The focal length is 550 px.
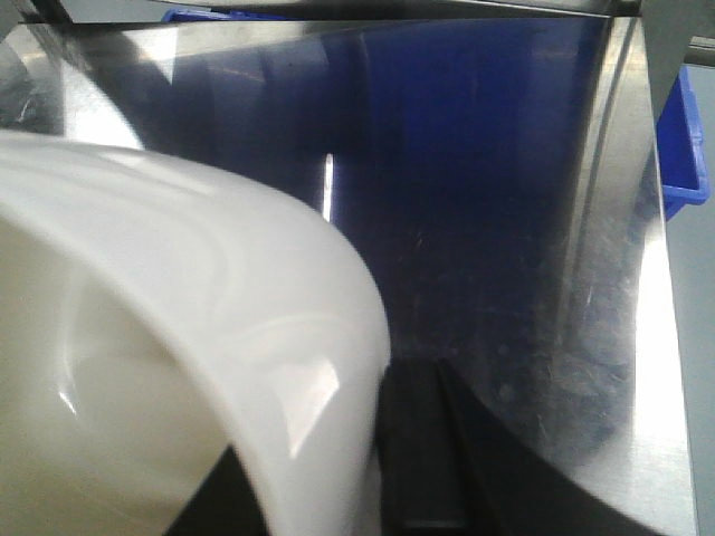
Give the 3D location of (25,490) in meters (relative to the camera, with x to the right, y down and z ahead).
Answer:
(-0.101, 0.073, 0.170)

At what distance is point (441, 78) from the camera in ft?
1.450

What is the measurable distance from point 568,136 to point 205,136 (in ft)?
0.905

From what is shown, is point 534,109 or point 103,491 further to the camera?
point 534,109

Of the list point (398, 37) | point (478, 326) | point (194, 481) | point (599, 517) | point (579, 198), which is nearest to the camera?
point (599, 517)

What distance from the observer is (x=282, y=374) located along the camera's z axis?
0.081 meters

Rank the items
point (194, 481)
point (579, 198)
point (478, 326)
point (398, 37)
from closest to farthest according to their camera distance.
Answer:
point (194, 481) → point (478, 326) → point (579, 198) → point (398, 37)

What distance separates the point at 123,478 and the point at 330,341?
0.385 ft

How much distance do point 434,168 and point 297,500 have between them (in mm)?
333

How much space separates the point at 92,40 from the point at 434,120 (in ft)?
1.146

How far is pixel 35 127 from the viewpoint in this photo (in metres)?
0.495

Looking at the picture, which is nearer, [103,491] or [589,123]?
[103,491]

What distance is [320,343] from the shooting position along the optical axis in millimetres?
91

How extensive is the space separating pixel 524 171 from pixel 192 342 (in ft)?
1.105

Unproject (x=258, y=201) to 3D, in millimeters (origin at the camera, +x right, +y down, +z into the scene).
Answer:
(-20, -10, 112)

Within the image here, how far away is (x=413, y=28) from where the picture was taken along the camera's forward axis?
0.483m

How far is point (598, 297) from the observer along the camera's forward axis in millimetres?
315

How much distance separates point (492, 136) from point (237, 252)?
336mm

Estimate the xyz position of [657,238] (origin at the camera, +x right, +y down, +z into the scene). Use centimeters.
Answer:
(17.7, -0.7, 33.3)

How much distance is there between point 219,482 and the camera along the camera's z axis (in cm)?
7.5

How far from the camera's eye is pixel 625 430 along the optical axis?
0.904 ft

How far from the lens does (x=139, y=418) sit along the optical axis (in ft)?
0.568
